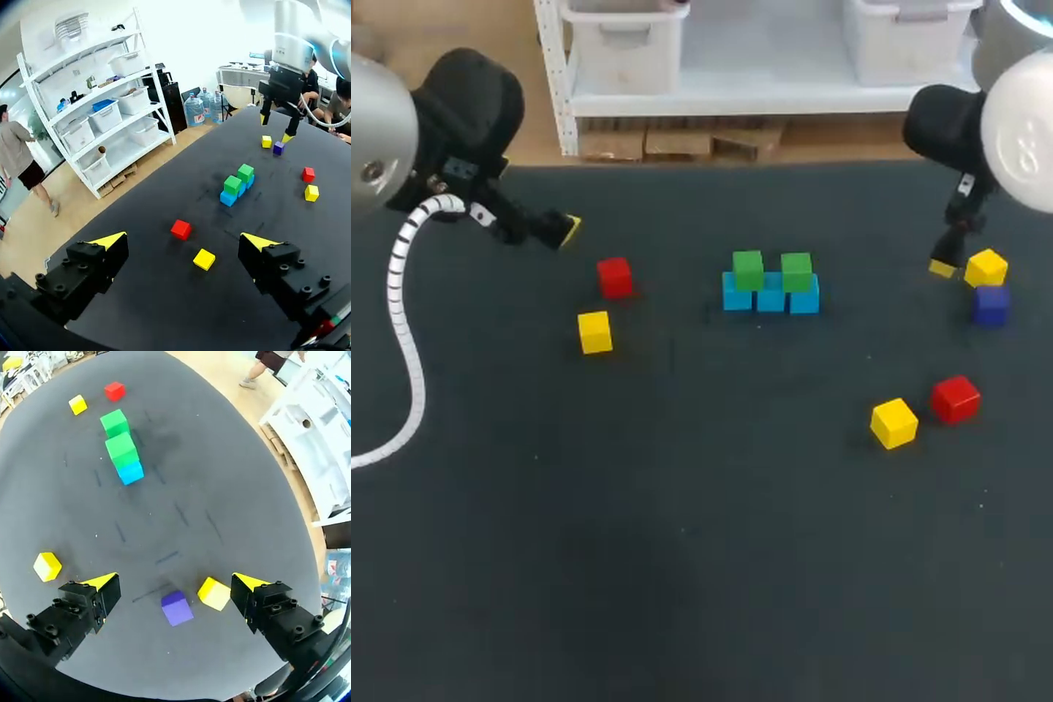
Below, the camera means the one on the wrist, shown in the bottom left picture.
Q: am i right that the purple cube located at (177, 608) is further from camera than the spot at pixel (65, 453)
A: no
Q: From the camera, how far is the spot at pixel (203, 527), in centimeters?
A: 21 cm
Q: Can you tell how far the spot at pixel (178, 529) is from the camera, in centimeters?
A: 20 cm
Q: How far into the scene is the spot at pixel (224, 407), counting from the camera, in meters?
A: 0.24 m
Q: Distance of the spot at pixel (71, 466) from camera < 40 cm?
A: yes
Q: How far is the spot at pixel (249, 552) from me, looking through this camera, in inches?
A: 8 in
